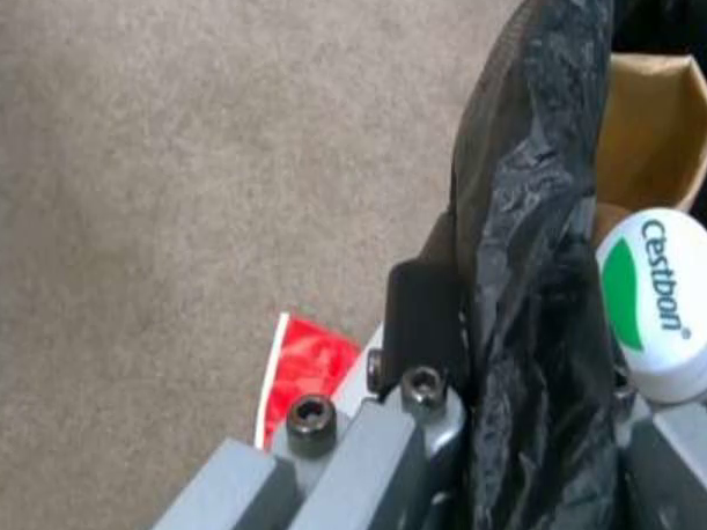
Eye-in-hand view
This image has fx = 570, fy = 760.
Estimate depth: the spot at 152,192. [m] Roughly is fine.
Its depth is about 0.55 meters.
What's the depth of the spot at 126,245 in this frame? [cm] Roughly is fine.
Maybe 52 centimeters.
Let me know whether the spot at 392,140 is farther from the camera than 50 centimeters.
Yes
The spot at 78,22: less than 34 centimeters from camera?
No
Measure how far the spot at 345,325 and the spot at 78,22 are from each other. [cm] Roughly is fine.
35 centimeters
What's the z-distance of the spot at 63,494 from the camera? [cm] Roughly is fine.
43 centimeters or so.
